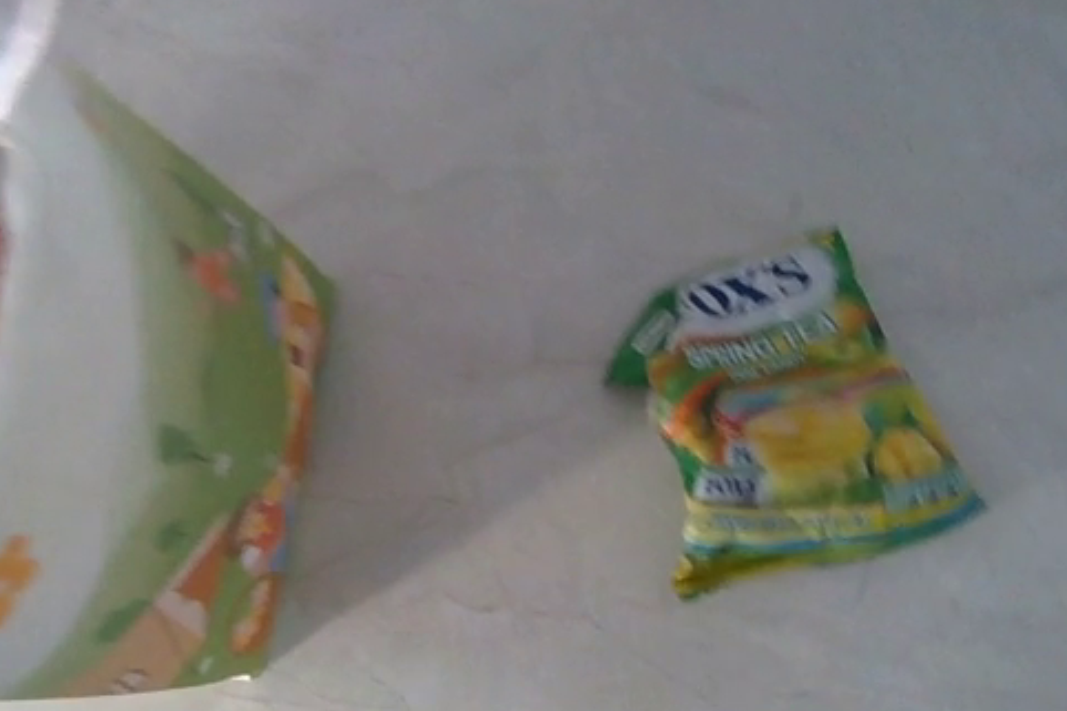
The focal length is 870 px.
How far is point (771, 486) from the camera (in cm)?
34.6
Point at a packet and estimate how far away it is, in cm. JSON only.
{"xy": [813, 450], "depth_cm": 34.6}
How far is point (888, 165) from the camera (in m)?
0.416
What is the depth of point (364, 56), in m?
0.492
